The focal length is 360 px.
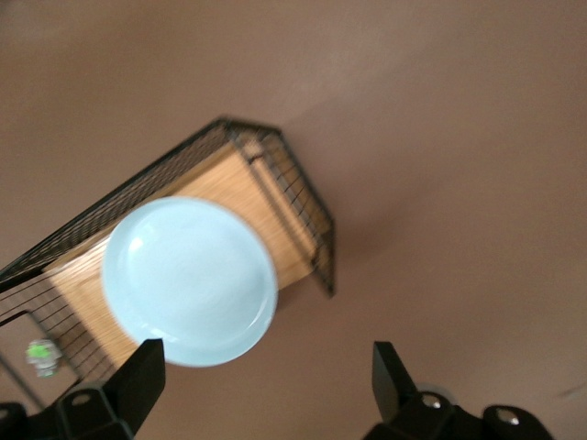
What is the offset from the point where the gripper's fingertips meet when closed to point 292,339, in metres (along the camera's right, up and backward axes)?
(0.005, -0.128, -0.400)

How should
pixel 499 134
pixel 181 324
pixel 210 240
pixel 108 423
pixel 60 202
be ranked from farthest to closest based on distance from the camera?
1. pixel 60 202
2. pixel 499 134
3. pixel 181 324
4. pixel 210 240
5. pixel 108 423

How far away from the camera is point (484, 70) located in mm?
443

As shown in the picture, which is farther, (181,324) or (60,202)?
(60,202)

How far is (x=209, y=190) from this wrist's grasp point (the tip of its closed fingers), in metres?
0.219

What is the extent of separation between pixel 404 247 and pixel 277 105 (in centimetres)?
26.7

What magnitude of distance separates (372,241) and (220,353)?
258 millimetres

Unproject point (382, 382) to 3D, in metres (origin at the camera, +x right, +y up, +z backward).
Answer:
(0.032, -0.059, -0.129)

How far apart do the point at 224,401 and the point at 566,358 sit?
1.777 feet

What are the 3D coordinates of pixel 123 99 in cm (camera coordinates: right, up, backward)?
(-24.5, 17.4, -50.1)

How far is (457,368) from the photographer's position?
0.544m

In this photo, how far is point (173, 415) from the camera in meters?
0.626

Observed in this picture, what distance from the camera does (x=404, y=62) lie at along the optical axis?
45.2cm

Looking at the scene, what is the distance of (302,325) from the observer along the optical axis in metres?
0.556

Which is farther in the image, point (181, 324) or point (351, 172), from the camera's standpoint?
point (351, 172)

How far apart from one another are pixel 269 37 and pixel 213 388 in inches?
21.85

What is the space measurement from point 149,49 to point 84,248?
0.281m

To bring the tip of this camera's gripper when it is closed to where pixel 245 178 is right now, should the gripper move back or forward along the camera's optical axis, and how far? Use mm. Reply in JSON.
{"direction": "forward", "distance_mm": 178}

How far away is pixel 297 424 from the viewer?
1.974 ft

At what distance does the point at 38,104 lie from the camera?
516 mm

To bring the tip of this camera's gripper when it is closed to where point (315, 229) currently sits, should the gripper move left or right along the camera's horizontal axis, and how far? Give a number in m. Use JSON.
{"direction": "right", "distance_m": 0.030}

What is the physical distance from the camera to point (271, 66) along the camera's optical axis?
1.541ft

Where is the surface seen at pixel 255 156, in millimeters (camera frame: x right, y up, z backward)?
(-37, 60, -326)

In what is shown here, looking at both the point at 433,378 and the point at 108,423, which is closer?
the point at 108,423

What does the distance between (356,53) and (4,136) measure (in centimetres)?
53.4

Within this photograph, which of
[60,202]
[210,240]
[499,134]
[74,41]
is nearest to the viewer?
[210,240]

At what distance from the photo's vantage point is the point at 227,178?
1.129 ft
